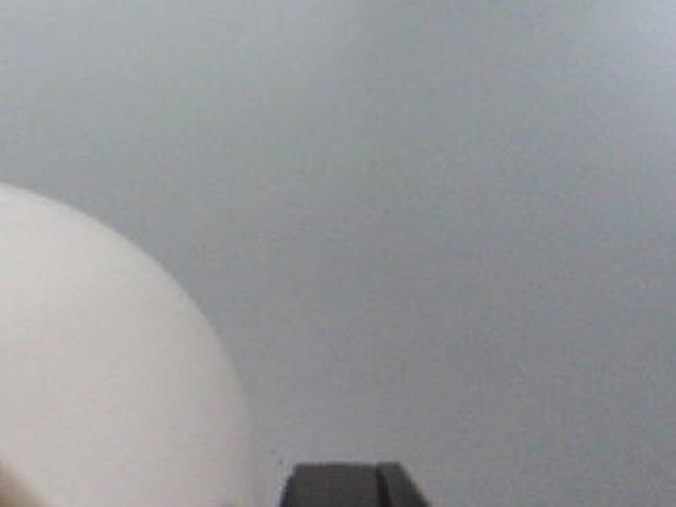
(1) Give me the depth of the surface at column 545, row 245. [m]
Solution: about 1.312 m
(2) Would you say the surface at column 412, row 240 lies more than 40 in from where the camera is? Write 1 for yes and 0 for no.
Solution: 1
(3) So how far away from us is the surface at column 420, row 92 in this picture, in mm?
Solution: about 1466 mm
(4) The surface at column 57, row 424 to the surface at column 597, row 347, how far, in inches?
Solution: about 46.5 in
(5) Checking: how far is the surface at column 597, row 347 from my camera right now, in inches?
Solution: about 48.0 in
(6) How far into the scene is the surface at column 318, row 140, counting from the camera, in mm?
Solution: about 1448 mm
